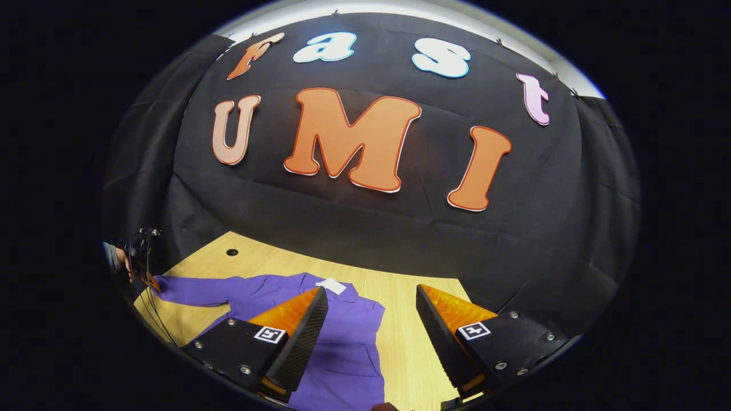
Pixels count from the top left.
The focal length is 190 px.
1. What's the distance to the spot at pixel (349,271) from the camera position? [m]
0.69 m
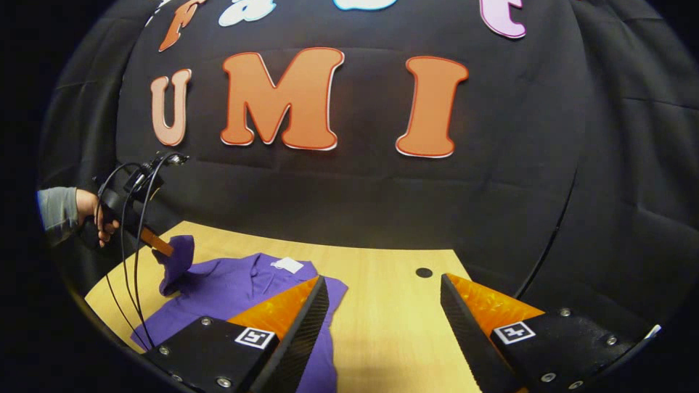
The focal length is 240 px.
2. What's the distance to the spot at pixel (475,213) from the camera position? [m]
0.67 m
